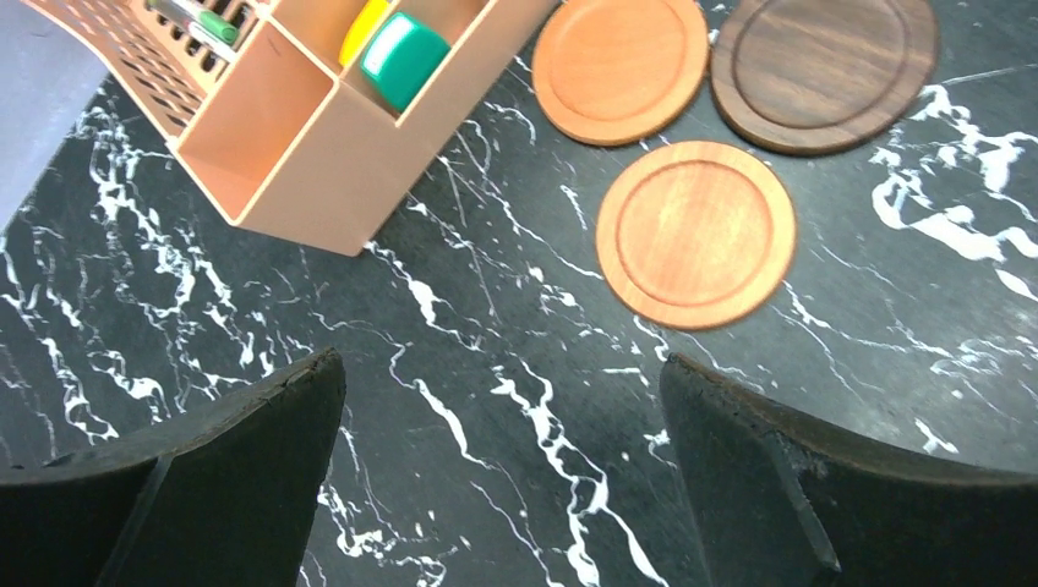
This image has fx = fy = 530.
Across the image, toward the ringed coaster at (x=823, y=64), which way does the peach plastic desk organiser at (x=304, y=158) need to go? Left or right?
Options: left | right

right

Is the plain orange-brown round wooden coaster at (x=697, y=219) down or up from the ringed coaster at (x=823, y=64), going by the image?
Options: up | down

down

In this gripper camera view, is the plain orange-brown round wooden coaster at (x=697, y=219) narrow enough to fit between fingers that open to 6 centimeters?
Options: No | Yes

No

Moving the peach plastic desk organiser at (x=304, y=158) toward the plain orange-brown round wooden coaster at (x=697, y=219): is that a move to the left or to the right in this view?
Options: right | left

right

Please state whether the peach plastic desk organiser at (x=304, y=158) is down or up from the ringed coaster at (x=823, y=64) in the image frame.
Options: down | up

down

